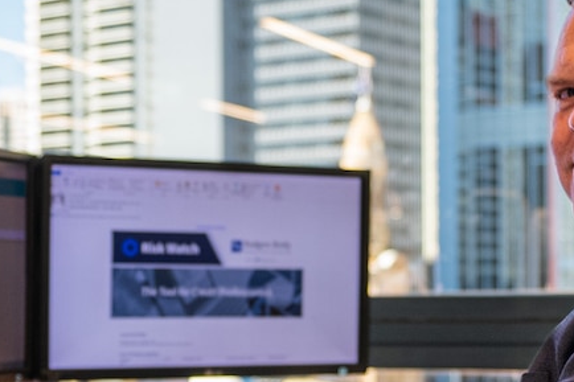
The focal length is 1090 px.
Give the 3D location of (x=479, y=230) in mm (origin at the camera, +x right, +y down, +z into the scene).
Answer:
(450, 93, 2516)

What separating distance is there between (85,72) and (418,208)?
1.30 meters

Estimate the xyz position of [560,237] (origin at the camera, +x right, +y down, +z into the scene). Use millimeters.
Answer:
(615, 104, 2411)

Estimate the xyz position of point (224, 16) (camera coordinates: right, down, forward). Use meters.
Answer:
(-0.18, -0.50, 3.17)

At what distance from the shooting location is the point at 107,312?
1792 millimetres

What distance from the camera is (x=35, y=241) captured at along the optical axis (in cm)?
178

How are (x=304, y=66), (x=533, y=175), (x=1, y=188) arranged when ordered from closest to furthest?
(x=1, y=188), (x=533, y=175), (x=304, y=66)

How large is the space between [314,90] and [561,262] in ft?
2.95

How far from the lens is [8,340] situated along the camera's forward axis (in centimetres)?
175

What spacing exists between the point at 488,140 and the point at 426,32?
349 mm

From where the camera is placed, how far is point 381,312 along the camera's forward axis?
2.26 metres

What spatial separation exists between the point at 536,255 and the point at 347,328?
2.34ft

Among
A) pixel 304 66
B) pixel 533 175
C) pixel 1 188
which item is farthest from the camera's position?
pixel 304 66

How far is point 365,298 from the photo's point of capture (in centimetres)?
188

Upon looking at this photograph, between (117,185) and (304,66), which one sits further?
(304,66)

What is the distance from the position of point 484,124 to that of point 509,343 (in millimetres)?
613

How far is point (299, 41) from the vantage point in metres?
3.01

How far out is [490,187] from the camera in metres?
2.54

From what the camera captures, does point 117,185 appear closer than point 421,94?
Yes

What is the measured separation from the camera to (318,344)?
186 centimetres

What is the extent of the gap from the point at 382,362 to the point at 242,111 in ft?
3.52

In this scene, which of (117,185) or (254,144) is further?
(254,144)

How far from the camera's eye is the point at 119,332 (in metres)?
1.79
